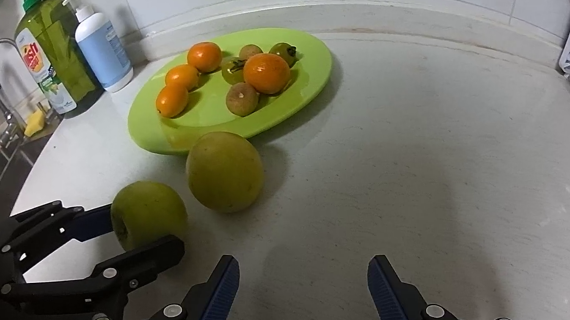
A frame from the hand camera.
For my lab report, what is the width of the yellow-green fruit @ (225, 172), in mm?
Around 47 mm, I'd say.
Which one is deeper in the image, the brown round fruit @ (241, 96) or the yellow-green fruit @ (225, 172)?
Probably the brown round fruit.
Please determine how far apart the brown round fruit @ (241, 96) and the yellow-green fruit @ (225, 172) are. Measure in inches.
Best guess: 3.5 in.
